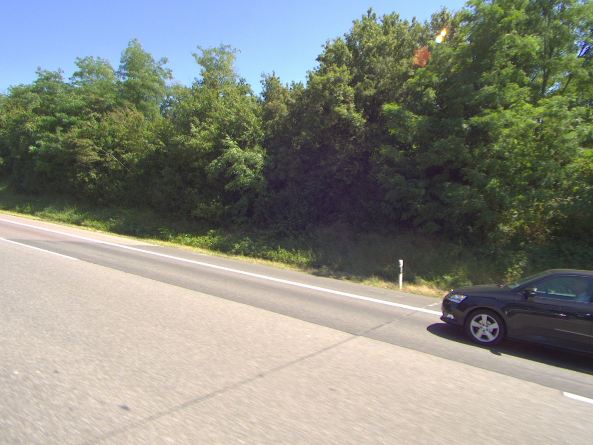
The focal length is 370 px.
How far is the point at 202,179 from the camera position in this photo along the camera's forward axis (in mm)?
25246

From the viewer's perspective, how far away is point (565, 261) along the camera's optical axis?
1349 cm

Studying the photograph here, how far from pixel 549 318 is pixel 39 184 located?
4512 cm

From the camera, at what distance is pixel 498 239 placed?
1559 cm

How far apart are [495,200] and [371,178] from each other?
19.2 feet

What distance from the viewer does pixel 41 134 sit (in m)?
40.6

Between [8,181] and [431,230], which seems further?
[8,181]

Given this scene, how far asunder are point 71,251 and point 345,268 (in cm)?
1044

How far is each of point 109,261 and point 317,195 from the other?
11747 millimetres

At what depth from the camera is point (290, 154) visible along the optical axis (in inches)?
850

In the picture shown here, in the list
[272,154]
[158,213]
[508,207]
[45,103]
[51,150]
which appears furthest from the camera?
[45,103]

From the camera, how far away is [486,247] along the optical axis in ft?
52.2

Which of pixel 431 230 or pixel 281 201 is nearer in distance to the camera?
pixel 431 230

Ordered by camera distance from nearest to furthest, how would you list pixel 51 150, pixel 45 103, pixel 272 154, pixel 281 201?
pixel 281 201 → pixel 272 154 → pixel 51 150 → pixel 45 103

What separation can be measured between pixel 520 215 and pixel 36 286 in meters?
16.8

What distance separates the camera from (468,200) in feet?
52.2

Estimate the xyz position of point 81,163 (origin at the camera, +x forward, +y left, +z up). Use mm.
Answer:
(28866, 16255, 4281)

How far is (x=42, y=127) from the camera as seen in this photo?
3835cm

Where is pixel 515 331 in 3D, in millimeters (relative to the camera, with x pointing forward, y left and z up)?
(5737, -3578, -1706)

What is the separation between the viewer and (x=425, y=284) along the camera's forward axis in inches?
550

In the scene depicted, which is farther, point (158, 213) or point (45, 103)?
point (45, 103)

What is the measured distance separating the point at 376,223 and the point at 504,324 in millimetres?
13182

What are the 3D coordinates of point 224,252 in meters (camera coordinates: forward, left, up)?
(19.84, 3.85, -1.54)
